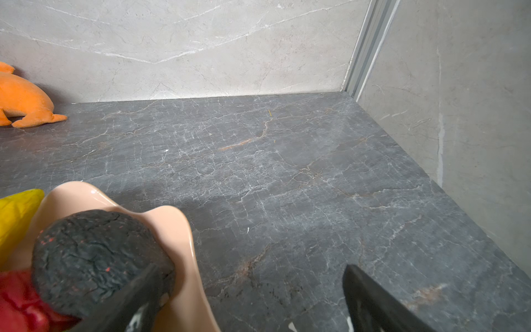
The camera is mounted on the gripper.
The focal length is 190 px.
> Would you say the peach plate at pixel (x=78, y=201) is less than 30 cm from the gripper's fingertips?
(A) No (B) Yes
B
